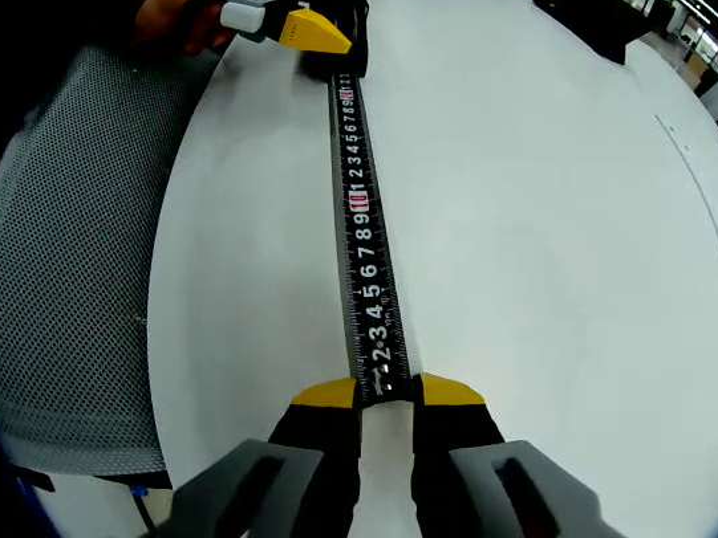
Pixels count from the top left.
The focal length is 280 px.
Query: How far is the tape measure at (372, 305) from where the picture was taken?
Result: I'd estimate 0.119 metres.
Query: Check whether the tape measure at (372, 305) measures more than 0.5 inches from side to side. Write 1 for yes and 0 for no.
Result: 1
